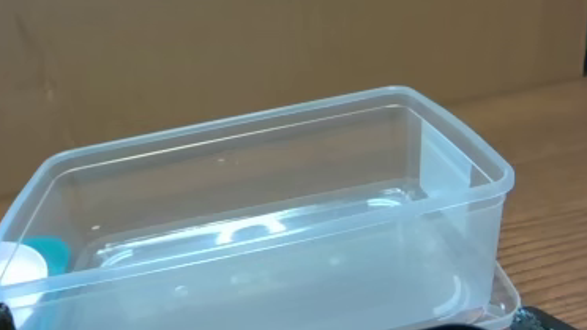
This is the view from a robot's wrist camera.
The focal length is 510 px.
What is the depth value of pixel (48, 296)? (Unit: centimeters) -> Around 27.4 cm.
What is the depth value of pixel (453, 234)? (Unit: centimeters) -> Around 30.1 cm.
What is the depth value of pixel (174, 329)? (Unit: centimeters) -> Around 30.0 cm.
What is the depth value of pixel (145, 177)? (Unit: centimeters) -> Around 43.7 cm.
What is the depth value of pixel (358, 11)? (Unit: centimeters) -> Around 59.0 cm.
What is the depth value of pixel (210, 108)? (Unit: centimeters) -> Around 60.7 cm.
